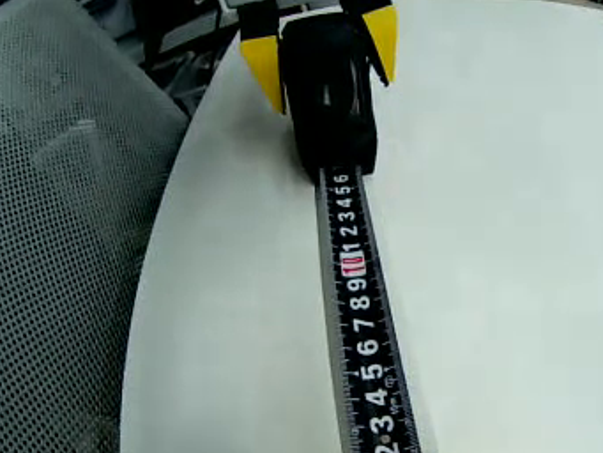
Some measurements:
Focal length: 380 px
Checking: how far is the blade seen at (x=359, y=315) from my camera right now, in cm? It's roughly 14.6 centimetres from the lens.
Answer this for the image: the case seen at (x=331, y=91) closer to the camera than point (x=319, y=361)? No
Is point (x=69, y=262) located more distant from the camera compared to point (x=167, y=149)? No
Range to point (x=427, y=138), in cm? Its depth is about 23.0 centimetres.
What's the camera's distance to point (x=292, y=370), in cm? 14.9 centimetres from the camera.
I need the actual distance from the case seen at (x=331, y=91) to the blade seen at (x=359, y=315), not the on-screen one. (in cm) It comes to 11.6 centimetres.
